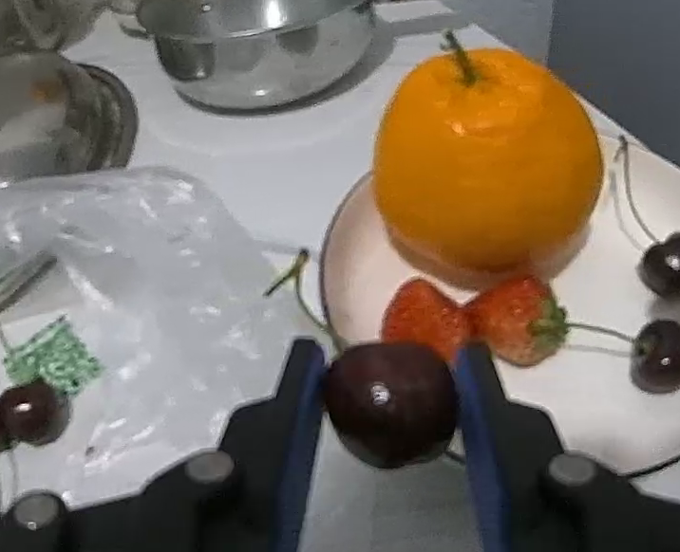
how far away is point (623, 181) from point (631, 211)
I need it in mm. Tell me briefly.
approx 17 mm
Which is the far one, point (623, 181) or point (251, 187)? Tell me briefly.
Probably point (251, 187).
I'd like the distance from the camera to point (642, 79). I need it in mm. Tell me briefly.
Point (642, 79) sits about 475 mm away.
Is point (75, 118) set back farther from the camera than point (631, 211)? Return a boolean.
True
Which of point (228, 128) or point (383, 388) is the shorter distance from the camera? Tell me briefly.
That would be point (383, 388).
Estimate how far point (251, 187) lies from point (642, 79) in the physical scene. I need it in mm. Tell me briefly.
I get 394 mm.
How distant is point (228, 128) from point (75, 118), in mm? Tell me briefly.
Just about 104 mm.
